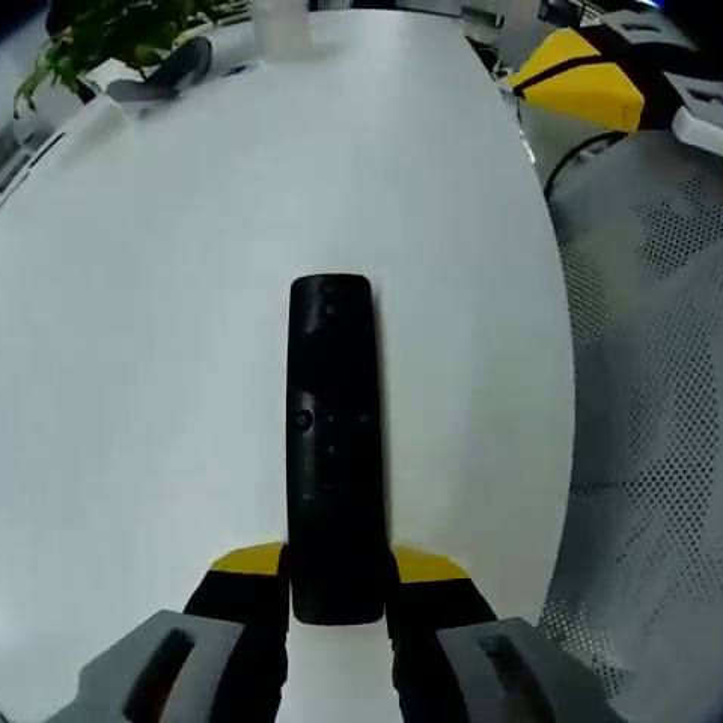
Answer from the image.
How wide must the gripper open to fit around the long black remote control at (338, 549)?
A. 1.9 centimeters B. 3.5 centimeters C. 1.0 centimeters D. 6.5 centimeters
B. 3.5 centimeters
